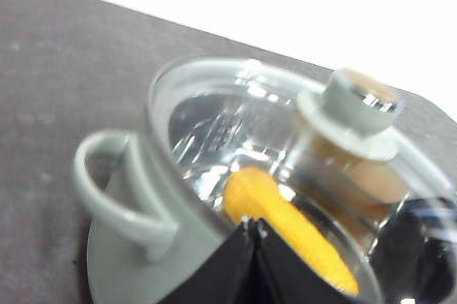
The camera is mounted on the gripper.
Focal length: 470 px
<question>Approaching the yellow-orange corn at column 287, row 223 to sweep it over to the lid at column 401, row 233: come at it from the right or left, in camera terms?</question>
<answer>left</answer>
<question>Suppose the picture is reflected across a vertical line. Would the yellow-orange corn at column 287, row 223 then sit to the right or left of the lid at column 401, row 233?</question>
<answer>right</answer>
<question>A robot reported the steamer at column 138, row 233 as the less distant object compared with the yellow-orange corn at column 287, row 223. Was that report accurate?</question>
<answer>yes</answer>
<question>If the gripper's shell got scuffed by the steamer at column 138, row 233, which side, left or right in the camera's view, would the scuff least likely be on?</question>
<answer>right</answer>
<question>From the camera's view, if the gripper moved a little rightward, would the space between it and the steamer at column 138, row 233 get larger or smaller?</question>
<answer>larger</answer>
